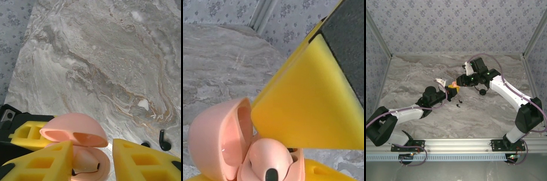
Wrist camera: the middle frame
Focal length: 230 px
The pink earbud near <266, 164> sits 63 mm from the camera.
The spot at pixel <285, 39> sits 795 mm from the camera.
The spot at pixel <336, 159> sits 441 mm from the camera.
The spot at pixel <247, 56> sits 593 mm from the camera.
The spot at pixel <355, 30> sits 61 mm from the camera.
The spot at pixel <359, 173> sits 442 mm from the camera.
